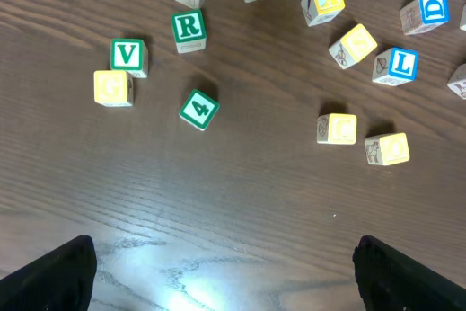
Query: how wide the green-lettered block at pixel (x=199, y=108) is?
1: 2.9 cm
2: 1.4 cm
Result: 1
Query: Where along the depth axis is the green-lettered block at pixel (x=199, y=108), counting from the camera?
1: 7.4 cm
2: 3.8 cm
3: 28.3 cm
4: 14.5 cm
Result: 3
